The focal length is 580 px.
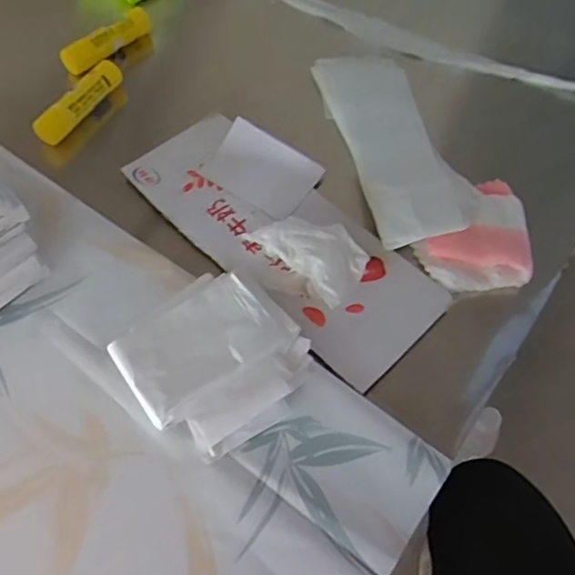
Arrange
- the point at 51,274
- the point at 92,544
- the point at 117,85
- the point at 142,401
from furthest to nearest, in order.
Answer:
1. the point at 117,85
2. the point at 51,274
3. the point at 142,401
4. the point at 92,544

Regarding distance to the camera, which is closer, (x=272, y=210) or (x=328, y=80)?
(x=272, y=210)

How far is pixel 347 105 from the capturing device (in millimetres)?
655

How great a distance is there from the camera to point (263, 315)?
495mm

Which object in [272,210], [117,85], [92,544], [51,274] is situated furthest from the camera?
[117,85]

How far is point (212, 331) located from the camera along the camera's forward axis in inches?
19.14

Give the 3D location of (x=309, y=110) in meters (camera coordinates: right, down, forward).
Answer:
(0.027, -0.212, 0.689)

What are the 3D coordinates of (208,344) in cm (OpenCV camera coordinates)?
(-6.6, 4.8, 48.3)

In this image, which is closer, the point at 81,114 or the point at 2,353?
the point at 2,353

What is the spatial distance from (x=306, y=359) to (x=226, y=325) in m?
0.074

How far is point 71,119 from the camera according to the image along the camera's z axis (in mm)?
612

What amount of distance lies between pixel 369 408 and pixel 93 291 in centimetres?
26.2

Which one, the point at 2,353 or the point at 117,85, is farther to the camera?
the point at 117,85

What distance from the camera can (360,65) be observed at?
67.7cm

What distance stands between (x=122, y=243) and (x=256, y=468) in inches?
9.44

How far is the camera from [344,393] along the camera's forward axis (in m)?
0.480

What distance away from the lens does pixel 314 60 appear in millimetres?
691

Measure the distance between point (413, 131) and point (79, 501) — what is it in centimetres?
48.5

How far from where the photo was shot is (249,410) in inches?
17.82

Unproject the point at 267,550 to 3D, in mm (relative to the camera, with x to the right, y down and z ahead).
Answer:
(-15, 191, 417)

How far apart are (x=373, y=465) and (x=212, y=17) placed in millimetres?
659

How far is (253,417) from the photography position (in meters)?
0.451

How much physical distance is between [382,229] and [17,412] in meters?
0.360
